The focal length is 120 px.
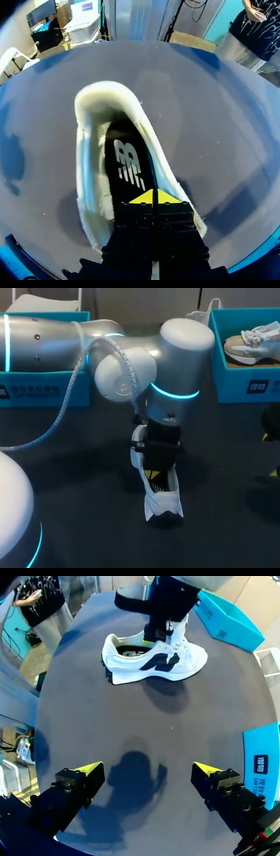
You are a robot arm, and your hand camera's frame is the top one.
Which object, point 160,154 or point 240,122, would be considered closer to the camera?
point 160,154

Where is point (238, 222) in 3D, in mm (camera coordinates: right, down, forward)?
(203, 179, 154)

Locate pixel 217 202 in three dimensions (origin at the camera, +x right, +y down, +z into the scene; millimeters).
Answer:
(134, 113, 167)

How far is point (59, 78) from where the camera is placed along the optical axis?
0.691 ft

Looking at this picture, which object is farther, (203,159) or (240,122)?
(240,122)

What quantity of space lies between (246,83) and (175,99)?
0.939 ft

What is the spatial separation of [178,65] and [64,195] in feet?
1.102

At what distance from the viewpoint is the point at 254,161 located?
0.187m

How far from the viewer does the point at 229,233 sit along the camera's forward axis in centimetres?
14.8

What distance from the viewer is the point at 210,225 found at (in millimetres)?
156

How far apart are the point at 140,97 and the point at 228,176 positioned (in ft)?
0.714

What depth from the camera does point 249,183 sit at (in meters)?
0.175

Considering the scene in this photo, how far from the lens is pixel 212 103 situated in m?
0.211

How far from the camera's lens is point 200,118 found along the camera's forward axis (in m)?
0.201

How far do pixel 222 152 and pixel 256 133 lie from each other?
144 millimetres

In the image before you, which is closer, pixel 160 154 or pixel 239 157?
pixel 160 154

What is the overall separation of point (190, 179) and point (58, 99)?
28.6 centimetres

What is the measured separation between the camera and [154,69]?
221 mm

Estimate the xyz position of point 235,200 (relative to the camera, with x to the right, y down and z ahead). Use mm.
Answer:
(184, 122, 167)

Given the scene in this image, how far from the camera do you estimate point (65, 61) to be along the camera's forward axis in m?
0.224

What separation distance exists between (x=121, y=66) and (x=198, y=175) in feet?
0.826
